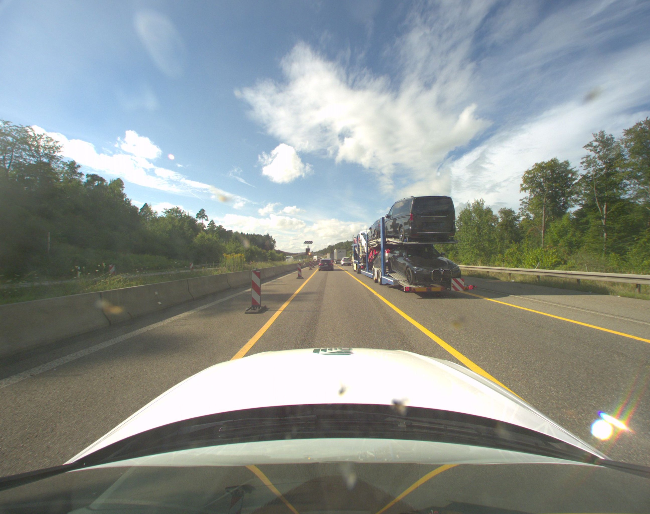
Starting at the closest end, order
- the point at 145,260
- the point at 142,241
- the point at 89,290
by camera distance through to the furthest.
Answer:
the point at 89,290, the point at 145,260, the point at 142,241

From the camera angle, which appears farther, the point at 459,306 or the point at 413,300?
the point at 413,300

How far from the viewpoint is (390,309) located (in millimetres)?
7139

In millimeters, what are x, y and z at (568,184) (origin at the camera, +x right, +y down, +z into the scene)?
(59265, -17369, 60381)

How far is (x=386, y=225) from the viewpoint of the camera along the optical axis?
1190 cm

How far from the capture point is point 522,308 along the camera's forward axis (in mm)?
6663

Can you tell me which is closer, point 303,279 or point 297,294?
point 297,294

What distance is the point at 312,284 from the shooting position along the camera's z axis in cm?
1412

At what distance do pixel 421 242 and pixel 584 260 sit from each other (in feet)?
71.5

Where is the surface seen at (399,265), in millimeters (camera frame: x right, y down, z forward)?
(3413, 472, 11918)

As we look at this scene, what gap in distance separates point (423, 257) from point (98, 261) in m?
37.5

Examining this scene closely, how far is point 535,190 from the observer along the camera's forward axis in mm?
64114

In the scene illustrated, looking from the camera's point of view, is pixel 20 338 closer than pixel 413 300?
Yes

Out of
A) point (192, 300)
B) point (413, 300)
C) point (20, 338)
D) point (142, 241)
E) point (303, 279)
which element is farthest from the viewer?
point (142, 241)

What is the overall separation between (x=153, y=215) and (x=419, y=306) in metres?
74.3

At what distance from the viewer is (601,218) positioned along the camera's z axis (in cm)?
5021

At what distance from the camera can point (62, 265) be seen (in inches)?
954

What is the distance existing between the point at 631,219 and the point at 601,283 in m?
56.8

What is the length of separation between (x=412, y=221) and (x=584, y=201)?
7086cm

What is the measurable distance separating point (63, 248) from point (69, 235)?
19.1m

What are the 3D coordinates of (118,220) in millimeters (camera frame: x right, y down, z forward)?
(-45340, -7296, 52154)

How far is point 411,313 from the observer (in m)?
6.51

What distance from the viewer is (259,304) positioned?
24.0ft
